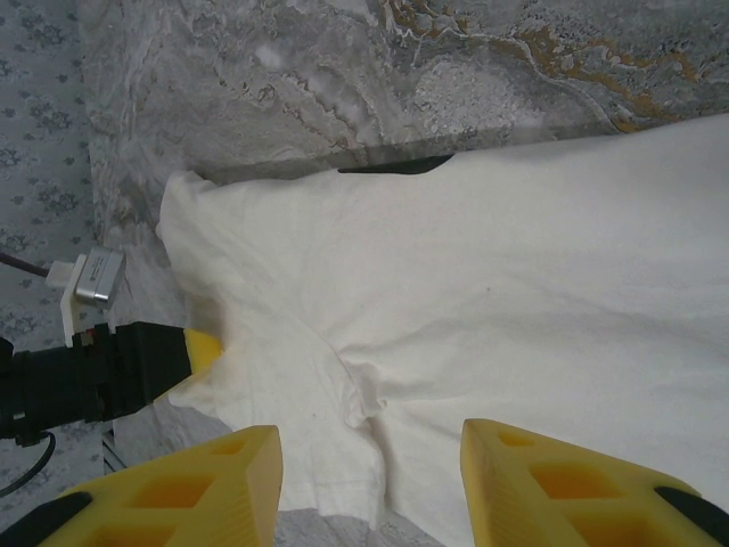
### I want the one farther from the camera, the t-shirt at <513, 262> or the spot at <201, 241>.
the spot at <201, 241>

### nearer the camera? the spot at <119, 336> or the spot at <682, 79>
the spot at <682, 79>

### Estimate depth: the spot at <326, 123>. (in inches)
10.6 inches

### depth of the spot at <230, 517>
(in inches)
2.5 inches

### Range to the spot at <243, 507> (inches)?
2.7 inches

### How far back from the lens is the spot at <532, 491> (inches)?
2.5 inches

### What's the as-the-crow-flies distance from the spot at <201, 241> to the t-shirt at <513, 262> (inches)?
10.1 inches

